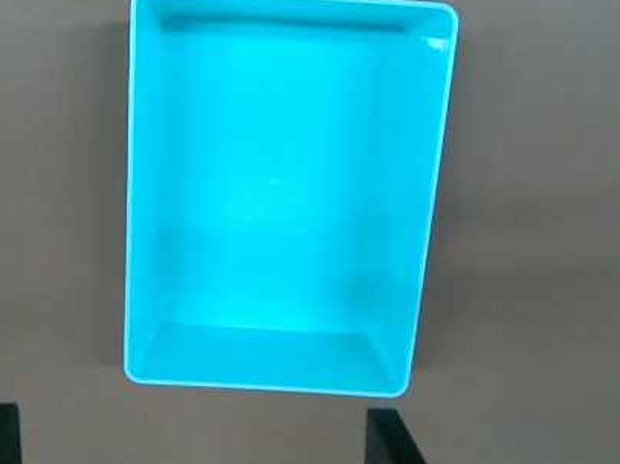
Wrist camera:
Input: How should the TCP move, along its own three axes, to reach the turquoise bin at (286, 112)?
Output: It's 0.058 m to the right, 0.100 m up and 0.384 m forward in the gripper's frame.
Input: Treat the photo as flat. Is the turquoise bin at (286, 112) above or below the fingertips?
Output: In the photo, the turquoise bin at (286, 112) is above the fingertips.
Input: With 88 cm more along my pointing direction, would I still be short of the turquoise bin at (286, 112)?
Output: no
